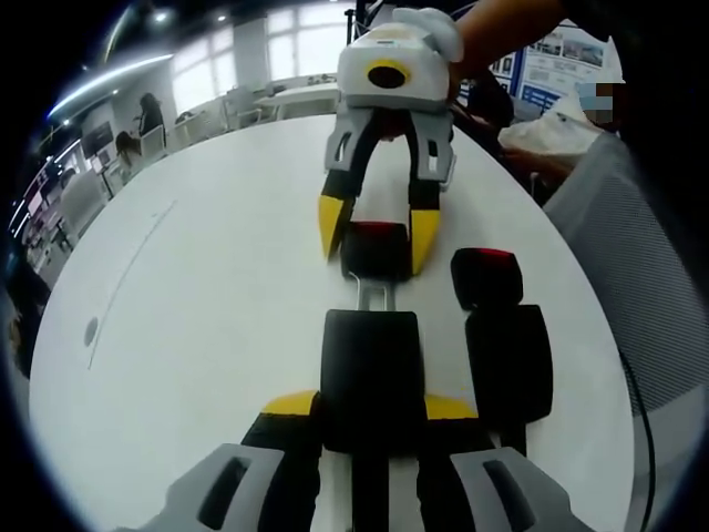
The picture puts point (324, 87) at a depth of 59 inches.
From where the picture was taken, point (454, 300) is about 7 inches away.
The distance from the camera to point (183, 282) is 7 inches.
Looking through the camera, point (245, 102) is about 83 inches away.
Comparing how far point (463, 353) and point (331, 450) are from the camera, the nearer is point (331, 450).
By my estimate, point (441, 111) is 6 inches from the camera.
